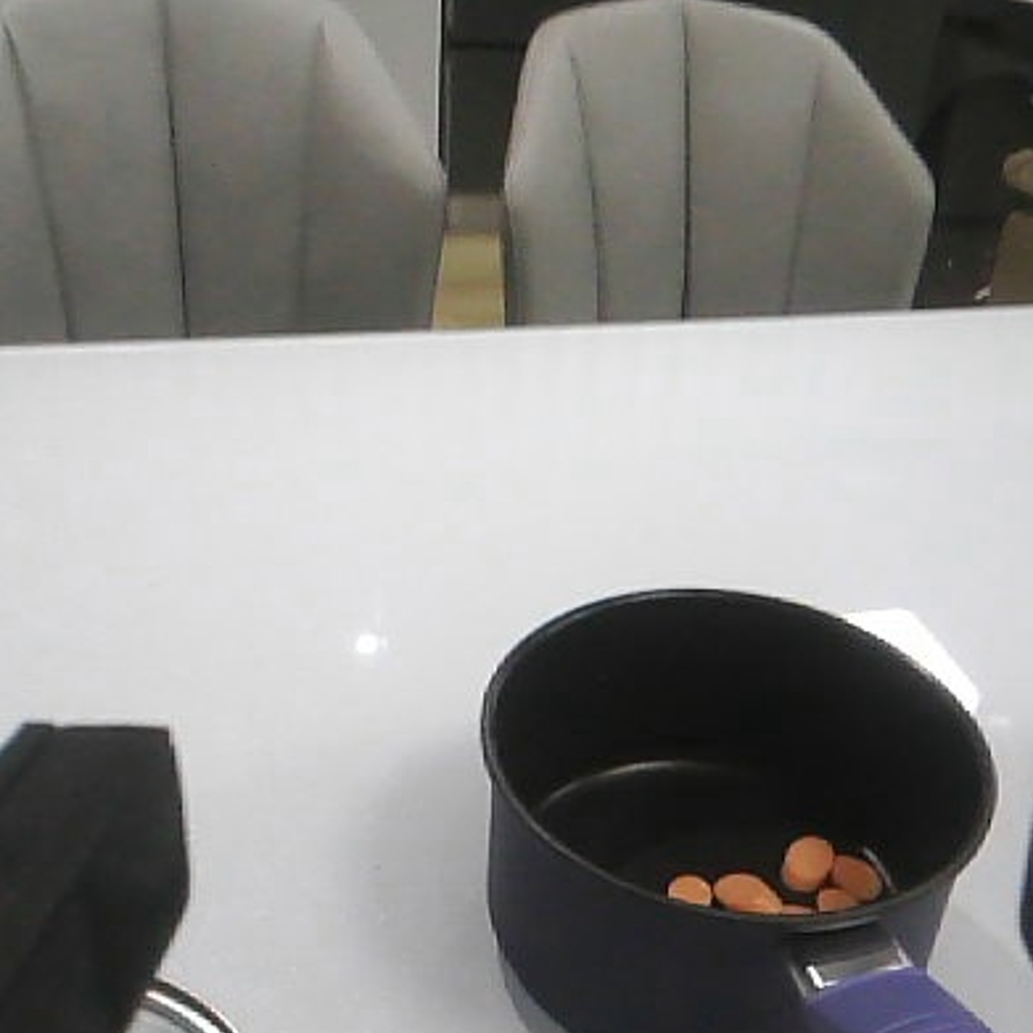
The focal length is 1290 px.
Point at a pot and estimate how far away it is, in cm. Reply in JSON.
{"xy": [675, 733], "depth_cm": 52.4}
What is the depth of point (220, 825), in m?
0.491
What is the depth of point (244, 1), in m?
1.248
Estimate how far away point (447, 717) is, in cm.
55.7
